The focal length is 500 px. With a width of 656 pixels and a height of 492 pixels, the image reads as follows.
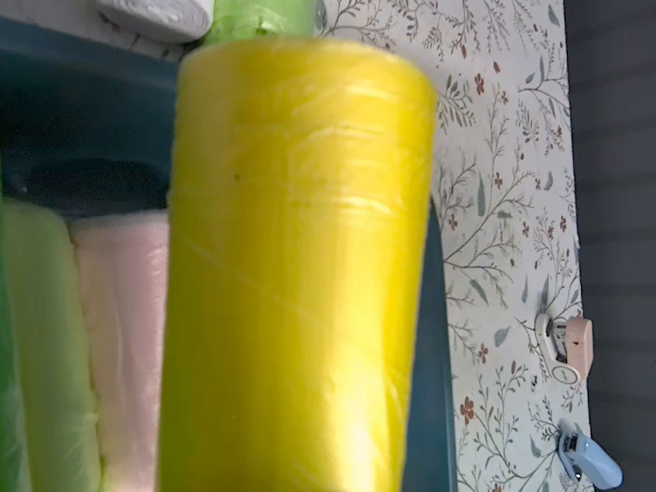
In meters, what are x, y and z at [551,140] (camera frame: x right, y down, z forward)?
(0.225, -0.103, 0.546)

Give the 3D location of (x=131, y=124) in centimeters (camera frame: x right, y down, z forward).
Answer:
(-6.4, -3.7, 15.5)

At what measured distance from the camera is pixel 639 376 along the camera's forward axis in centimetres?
58.6

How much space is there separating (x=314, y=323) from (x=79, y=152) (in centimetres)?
13.9

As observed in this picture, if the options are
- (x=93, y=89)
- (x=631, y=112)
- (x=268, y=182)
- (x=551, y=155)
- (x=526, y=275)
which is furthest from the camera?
(x=631, y=112)

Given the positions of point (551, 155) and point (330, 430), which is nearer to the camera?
point (330, 430)

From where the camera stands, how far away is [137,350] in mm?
149

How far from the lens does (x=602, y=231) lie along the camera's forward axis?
0.608m

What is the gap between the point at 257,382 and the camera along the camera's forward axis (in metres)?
0.065

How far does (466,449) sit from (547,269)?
209 millimetres

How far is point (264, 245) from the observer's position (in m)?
0.065

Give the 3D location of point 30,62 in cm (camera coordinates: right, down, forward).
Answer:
(-7.2, -4.1, 11.1)

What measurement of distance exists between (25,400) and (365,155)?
0.106 meters

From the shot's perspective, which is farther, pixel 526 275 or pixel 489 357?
pixel 526 275

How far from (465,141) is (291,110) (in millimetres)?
372

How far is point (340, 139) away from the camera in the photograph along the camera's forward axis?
0.068 metres

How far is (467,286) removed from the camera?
1.326 feet

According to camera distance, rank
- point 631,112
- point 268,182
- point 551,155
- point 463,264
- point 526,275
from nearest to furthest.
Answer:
1. point 268,182
2. point 463,264
3. point 526,275
4. point 551,155
5. point 631,112

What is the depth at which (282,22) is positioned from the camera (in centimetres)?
20.8

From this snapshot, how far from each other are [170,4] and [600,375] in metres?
0.601

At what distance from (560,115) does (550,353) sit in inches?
9.53

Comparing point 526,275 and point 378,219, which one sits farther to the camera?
point 526,275

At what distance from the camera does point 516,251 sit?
471 mm
